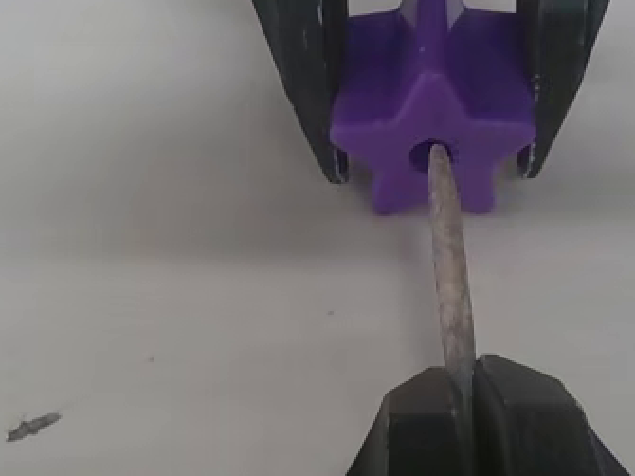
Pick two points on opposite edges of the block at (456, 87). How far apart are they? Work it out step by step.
Real size: about 2.9 cm
Opposite edges: (342, 87), (529, 87)
Size in pixels = 529 - 342 = 187 px
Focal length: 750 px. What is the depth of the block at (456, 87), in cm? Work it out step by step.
Distance from the camera = focal length * real size / size in pixels = 750 * 2.9 / 187 = 11.6 cm
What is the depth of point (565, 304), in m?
0.119
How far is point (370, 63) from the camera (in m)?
0.117
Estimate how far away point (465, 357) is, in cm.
10.4
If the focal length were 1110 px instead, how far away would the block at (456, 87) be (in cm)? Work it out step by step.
Distance from the camera = focal length * real size / size in pixels = 1110 * 2.9 / 187 = 17.2 cm
